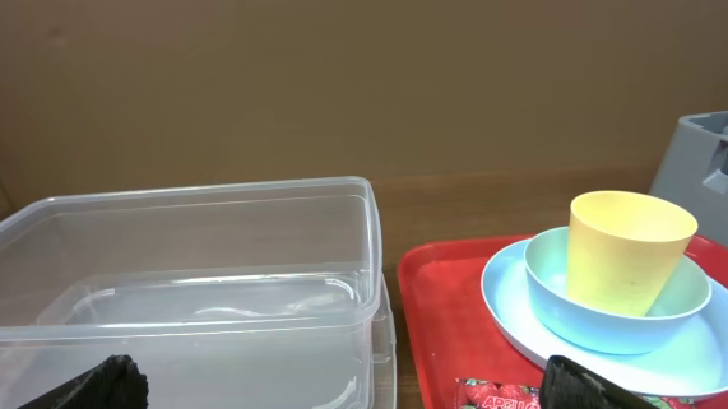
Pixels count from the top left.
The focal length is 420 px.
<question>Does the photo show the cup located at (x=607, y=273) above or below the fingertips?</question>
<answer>Above</answer>
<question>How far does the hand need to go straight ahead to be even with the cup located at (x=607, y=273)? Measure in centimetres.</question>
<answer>18 centimetres</answer>
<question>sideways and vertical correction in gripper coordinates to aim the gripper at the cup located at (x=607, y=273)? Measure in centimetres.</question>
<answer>Right: 19 centimetres, down: 9 centimetres</answer>
